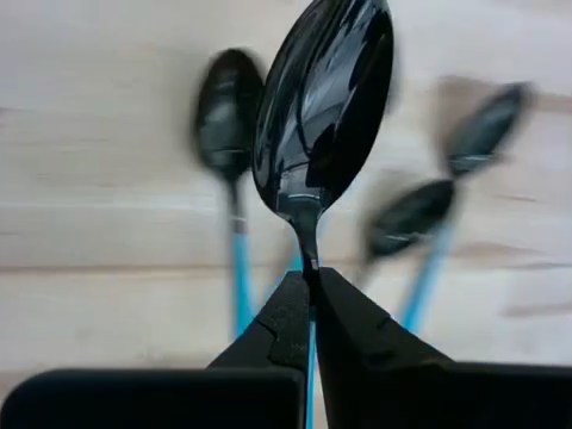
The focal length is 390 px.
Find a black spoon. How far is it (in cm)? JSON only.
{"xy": [328, 81], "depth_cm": 10.5}
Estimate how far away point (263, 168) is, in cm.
11.2
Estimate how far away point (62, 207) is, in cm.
18.7
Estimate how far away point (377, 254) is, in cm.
24.2
